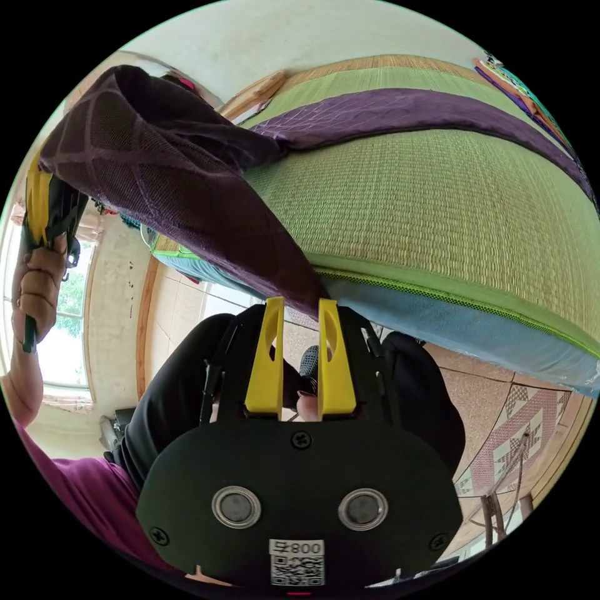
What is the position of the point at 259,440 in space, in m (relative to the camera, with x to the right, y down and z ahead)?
(-0.013, 0.041, 0.043)

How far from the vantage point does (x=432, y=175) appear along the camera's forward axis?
0.14 meters

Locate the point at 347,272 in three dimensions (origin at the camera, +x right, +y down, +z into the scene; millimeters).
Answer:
(44, -31, 163)

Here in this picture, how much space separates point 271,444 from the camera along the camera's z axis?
0.140 feet

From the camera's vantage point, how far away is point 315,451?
1.63 inches

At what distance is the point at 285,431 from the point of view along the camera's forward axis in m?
0.05

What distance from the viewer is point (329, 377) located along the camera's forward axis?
7.0 centimetres

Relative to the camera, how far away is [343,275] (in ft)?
0.54

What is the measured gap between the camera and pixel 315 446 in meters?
0.04

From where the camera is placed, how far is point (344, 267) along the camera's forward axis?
16.5 centimetres

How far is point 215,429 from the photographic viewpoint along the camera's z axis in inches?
1.76
